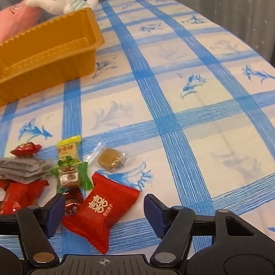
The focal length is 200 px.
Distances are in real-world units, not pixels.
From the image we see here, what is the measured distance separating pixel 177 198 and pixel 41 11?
613mm

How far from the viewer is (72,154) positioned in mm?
216

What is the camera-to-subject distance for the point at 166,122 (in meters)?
0.241

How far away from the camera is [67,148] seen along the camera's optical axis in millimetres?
223

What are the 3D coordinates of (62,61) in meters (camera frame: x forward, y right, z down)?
(0.277, -0.108, -0.114)

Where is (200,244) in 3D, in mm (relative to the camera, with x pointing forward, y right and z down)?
(146, 54, 85)

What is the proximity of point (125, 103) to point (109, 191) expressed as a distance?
0.442 ft

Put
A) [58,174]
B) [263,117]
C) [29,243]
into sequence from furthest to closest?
[263,117], [58,174], [29,243]

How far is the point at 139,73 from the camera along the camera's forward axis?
310mm

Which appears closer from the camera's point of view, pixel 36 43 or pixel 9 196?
pixel 9 196

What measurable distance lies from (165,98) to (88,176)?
14.0 centimetres

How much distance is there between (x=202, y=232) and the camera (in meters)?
0.083

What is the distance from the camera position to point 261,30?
2.776 ft

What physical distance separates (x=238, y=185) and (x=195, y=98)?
0.125 meters

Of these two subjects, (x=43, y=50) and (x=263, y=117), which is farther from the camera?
(x=43, y=50)

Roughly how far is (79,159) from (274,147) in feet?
0.731

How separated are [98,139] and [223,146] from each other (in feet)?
0.466

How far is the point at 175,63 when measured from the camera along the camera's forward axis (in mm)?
316

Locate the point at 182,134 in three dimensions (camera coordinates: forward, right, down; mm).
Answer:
(228, 51, -4)

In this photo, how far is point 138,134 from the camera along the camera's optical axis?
9.30 inches

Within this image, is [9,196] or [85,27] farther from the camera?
[85,27]

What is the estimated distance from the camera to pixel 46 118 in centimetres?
27.8

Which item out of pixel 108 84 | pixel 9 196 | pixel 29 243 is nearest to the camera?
pixel 29 243
